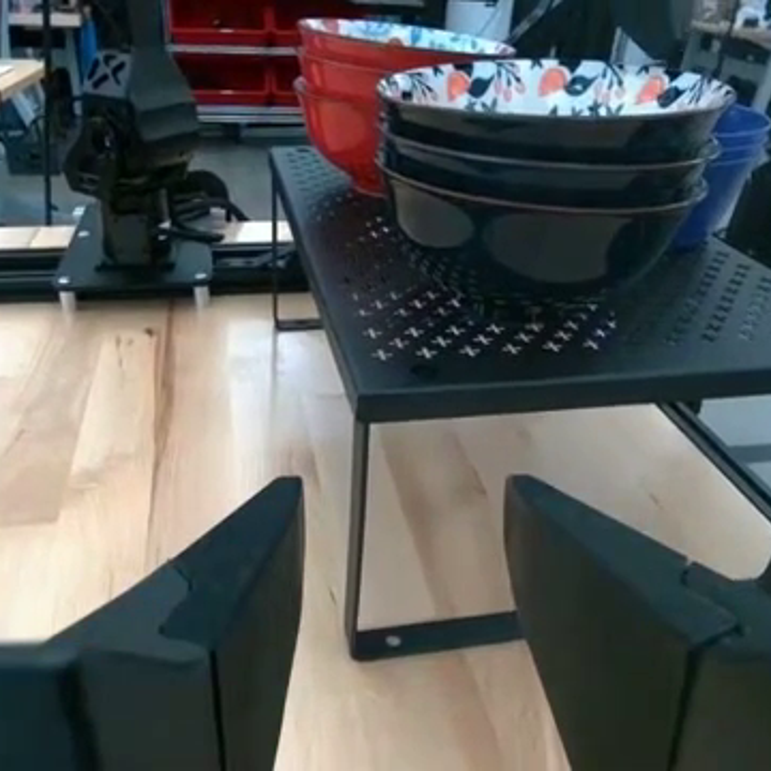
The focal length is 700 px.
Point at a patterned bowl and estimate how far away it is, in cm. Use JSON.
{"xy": [581, 129], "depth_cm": 19.6}
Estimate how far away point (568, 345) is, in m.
0.25
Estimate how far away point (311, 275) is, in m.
0.30
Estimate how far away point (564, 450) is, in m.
0.43
